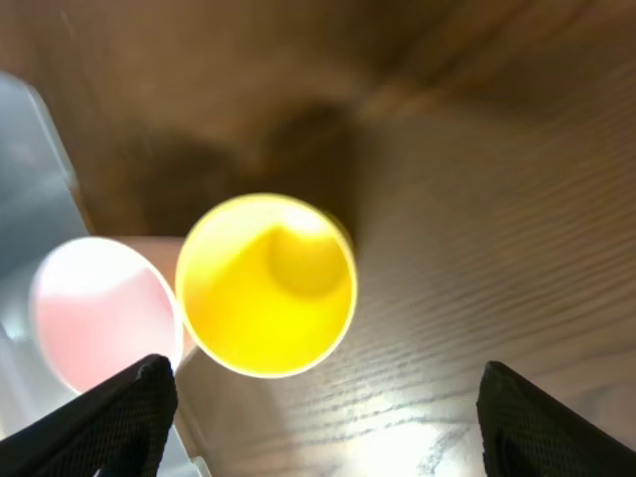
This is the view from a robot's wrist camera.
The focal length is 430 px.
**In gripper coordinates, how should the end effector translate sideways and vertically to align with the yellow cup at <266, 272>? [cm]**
Left by 3.3cm and down by 5.5cm

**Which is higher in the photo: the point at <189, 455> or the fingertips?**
The fingertips

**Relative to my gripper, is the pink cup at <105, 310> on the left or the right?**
Left

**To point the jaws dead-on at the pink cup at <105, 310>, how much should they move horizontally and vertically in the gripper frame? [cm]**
Left by 11.5cm and down by 5.9cm

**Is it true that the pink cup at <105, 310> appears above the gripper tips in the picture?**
Yes

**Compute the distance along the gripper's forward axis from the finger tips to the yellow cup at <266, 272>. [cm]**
15.4cm

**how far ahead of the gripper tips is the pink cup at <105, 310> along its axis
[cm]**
11.8cm

